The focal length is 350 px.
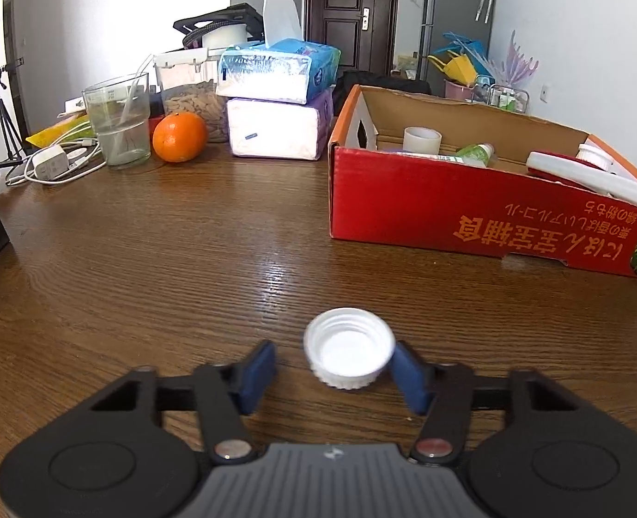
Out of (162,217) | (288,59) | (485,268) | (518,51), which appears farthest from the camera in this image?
(518,51)

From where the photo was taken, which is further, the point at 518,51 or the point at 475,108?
the point at 518,51

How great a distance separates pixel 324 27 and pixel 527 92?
10.576 ft

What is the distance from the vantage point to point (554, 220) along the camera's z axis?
0.657ft

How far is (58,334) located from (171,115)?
269 millimetres

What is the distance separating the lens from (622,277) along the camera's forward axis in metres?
0.22

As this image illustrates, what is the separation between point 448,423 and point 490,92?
6.631ft

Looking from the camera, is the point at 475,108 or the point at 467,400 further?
the point at 475,108

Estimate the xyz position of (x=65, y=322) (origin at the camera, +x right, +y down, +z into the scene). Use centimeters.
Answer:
(-16.7, 4.1, 17.9)

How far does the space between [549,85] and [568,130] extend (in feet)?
4.78

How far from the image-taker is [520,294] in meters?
0.20

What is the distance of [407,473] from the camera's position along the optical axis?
51 millimetres

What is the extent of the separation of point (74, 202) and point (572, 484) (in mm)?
421

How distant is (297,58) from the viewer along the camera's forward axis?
0.963ft

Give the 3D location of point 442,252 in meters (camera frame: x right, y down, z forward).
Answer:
(0.090, -0.005, 0.239)

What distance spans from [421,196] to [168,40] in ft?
9.43

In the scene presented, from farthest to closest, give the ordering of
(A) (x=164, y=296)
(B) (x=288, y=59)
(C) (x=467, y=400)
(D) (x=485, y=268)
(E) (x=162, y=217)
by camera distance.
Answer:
(B) (x=288, y=59) > (E) (x=162, y=217) > (D) (x=485, y=268) > (A) (x=164, y=296) > (C) (x=467, y=400)

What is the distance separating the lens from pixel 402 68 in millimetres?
3745

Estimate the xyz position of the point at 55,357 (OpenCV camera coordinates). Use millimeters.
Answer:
(-160, 58, 158)

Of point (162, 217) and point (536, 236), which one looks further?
point (162, 217)

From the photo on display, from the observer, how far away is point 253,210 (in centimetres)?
27.9

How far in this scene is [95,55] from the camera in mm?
2250

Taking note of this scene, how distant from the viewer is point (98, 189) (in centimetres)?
32.4
